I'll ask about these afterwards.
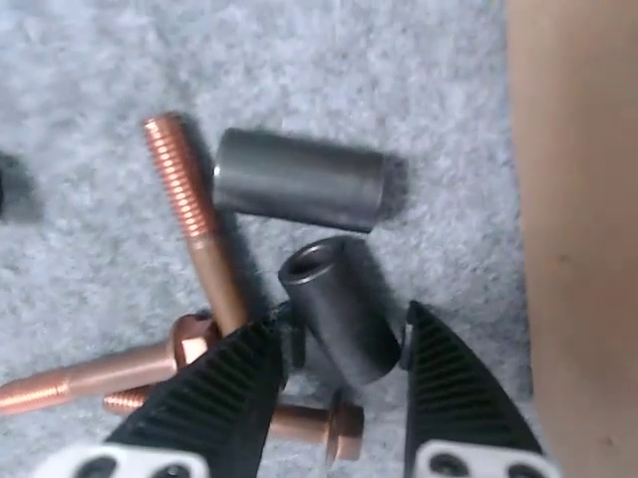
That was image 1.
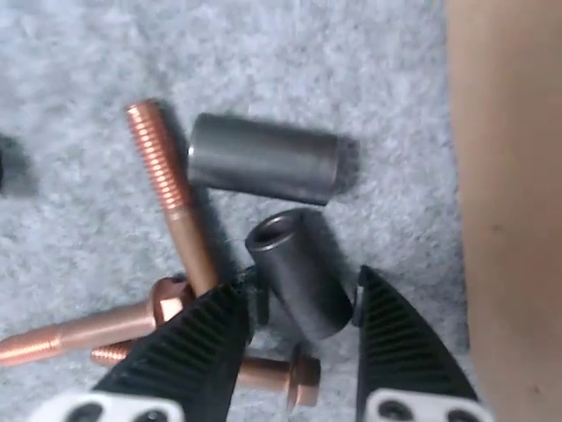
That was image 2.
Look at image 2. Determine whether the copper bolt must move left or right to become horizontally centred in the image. Right.
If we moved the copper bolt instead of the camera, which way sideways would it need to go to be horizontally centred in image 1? Right.
